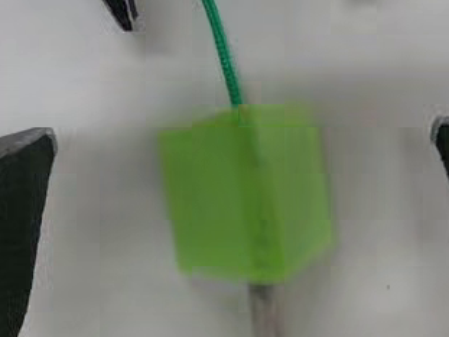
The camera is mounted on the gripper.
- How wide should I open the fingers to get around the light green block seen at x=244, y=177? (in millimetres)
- Approx. 31mm.
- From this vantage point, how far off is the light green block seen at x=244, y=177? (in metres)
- Approx. 0.094m.
